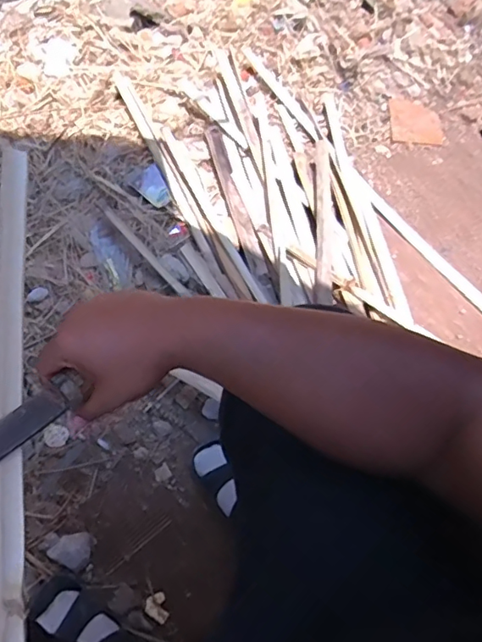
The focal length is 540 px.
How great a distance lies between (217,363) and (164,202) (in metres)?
0.720

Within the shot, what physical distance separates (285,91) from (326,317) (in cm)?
100.4

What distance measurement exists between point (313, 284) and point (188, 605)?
552 mm

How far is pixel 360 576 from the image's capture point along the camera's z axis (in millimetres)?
382

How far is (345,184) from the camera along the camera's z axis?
112.7cm

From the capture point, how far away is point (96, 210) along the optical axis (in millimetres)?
1032

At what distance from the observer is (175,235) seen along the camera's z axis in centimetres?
104.1

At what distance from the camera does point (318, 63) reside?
1319 millimetres

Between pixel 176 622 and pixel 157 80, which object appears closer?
pixel 176 622

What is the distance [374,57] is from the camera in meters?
1.406

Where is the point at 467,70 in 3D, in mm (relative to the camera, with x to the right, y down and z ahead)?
(609, -676, 1435)

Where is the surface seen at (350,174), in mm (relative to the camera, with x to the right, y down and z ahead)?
(234, -316, 1147)

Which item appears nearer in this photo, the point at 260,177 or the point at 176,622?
the point at 176,622

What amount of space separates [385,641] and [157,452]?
0.534m

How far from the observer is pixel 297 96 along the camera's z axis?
1249mm

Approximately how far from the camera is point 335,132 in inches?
48.46

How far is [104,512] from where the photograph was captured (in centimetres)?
80.1

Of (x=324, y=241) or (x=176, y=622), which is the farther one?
(x=324, y=241)

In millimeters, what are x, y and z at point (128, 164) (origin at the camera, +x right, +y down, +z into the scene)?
(-233, -324, 1093)

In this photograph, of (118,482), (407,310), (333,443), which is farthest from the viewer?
(407,310)

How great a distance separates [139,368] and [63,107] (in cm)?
98.7

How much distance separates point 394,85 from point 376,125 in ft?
0.574

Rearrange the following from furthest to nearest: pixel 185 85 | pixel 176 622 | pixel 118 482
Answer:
pixel 185 85 → pixel 118 482 → pixel 176 622
